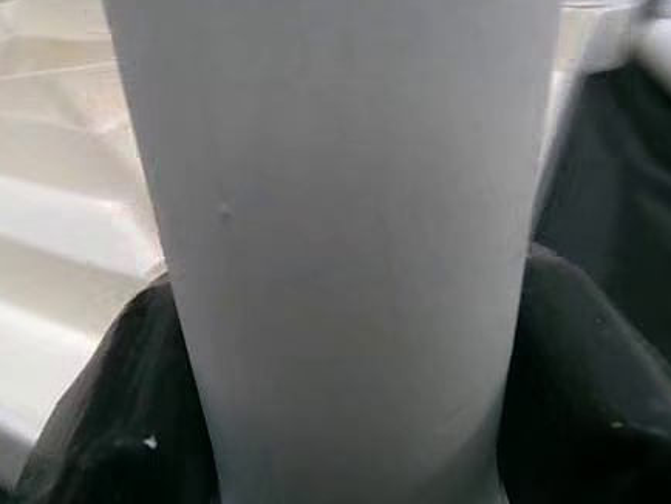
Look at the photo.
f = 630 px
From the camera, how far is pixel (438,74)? 0.050m
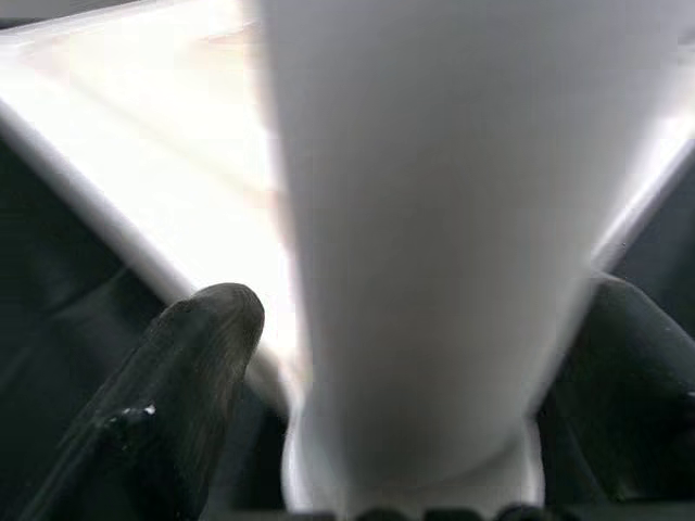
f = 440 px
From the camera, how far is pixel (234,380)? 0.082m
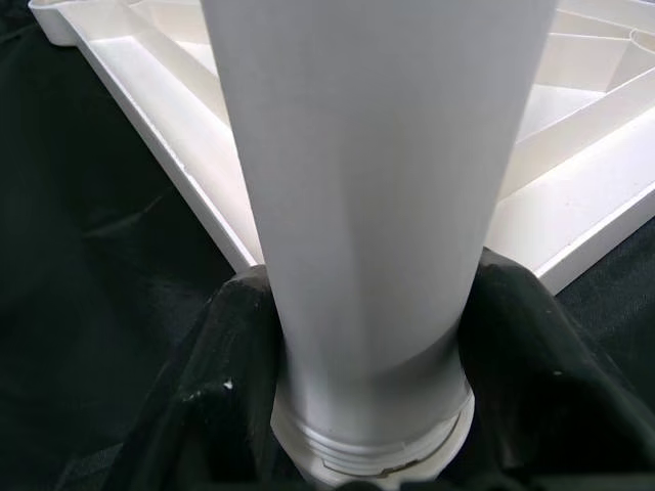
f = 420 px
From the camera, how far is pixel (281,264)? 0.062m
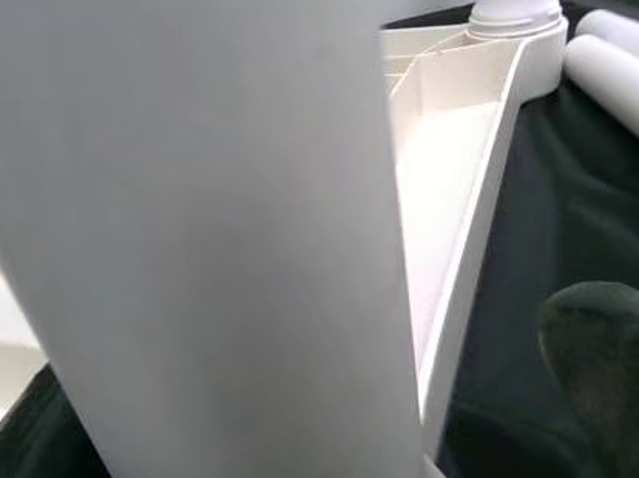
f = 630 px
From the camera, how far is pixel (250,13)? 0.073m
